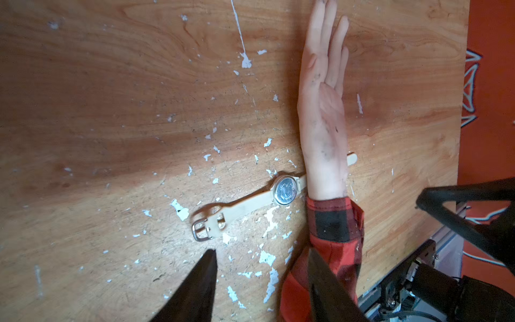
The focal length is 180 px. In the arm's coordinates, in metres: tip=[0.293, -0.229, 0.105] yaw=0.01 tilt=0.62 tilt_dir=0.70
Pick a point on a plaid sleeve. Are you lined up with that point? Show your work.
Plaid sleeve: at (335, 217)
Spot straight below the gripper: (216, 204)
Offset right in the picture ≈ 0.115 m
Offset up in the picture ≈ -0.019 m
Picture right, in the arm's axes = (cos(yaw), sin(yaw)) = (cos(0.01), sin(0.01)) = (1.000, 0.010)
Picture up, in the arm's axes = (-sin(yaw), cos(yaw)) = (-0.010, 1.000)
Move = offset right * picture right + offset up * picture up = 0.115 * (1.000, 0.010) + (-0.019) * (-0.010, 1.000) = (0.115, -0.018) m
New position = tip + move = (0.293, -0.229) + (0.115, -0.018) = (0.408, -0.247) m
Length of the move = sqrt(0.115^2 + (-0.018)^2) = 0.116 m
Lined up (within 0.02 m)? 0.116 >= 0.02, so no
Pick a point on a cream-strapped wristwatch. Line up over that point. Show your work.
Cream-strapped wristwatch: at (288, 185)
Spot straight below the gripper: (216, 204)
Offset right in the picture ≈ 0.077 m
Offset up in the picture ≈ 0.011 m
Picture right, in the arm's axes = (cos(yaw), sin(yaw)) = (cos(0.01), sin(0.01)) = (1.000, 0.010)
Picture up, in the arm's axes = (-sin(yaw), cos(yaw)) = (-0.010, 1.000)
Move = offset right * picture right + offset up * picture up = 0.077 * (1.000, 0.010) + 0.011 * (-0.010, 1.000) = (0.077, 0.012) m
New position = tip + move = (0.293, -0.229) + (0.077, 0.012) = (0.370, -0.217) m
Length of the move = sqrt(0.077^2 + 0.012^2) = 0.078 m
Lined up before the move (within 0.02 m)? 0.078 >= 0.02, so no
